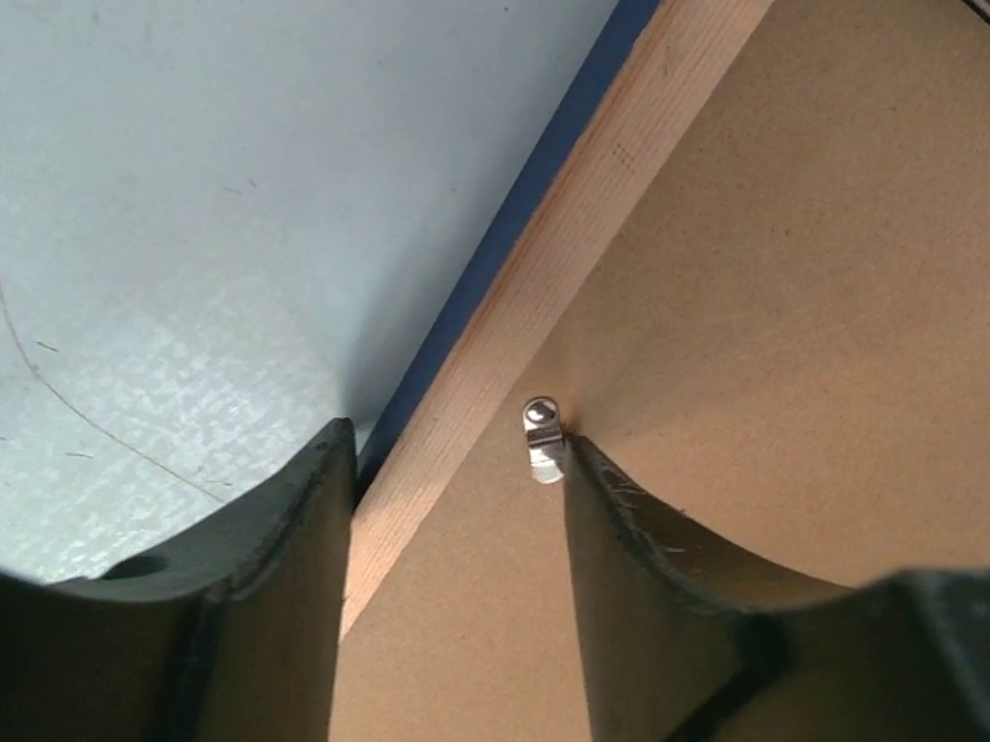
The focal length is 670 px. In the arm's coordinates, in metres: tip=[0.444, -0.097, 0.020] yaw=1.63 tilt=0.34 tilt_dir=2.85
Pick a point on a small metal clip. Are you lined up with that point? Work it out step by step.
Small metal clip: at (543, 428)
Going straight down, the gripper lands at: (467, 440)
Error right in the picture ≈ 0.016 m
Error up in the picture ≈ 0.005 m
Picture right, in the arm's axes = (cos(yaw), sin(yaw)) = (cos(1.63), sin(1.63)) = (-0.059, 0.998)
Picture up, in the arm's axes = (-sin(yaw), cos(yaw)) = (-0.998, -0.059)
Move = error right × picture right + error up × picture up = 0.016 × (-0.059, 0.998) + 0.005 × (-0.998, -0.059) = (-0.006, 0.016) m
Goal = tip + move = (0.444, -0.097) + (-0.006, 0.016) = (0.438, -0.081) m
Distance to move = √((-0.006)² + 0.016²) = 0.017 m
Lined up (within 0.02 m)? 0.017 < 0.02, so yes
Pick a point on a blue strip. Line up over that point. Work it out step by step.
Blue strip: at (625, 34)
Going straight down, the gripper lands at: (467, 440)
Error right in the picture ≈ 0.024 m
Error up in the picture ≈ 0.085 m
Picture right, in the arm's axes = (cos(yaw), sin(yaw)) = (cos(1.63), sin(1.63)) = (-0.059, 0.998)
Picture up, in the arm's axes = (-sin(yaw), cos(yaw)) = (-0.998, -0.059)
Move = error right × picture right + error up × picture up = 0.024 × (-0.059, 0.998) + 0.085 × (-0.998, -0.059) = (-0.086, 0.019) m
Goal = tip + move = (0.444, -0.097) + (-0.086, 0.019) = (0.358, -0.078) m
Distance to move = √((-0.086)² + 0.019²) = 0.088 m
Lined up before the move (within 0.02 m)? 0.088 ≥ 0.02, so no
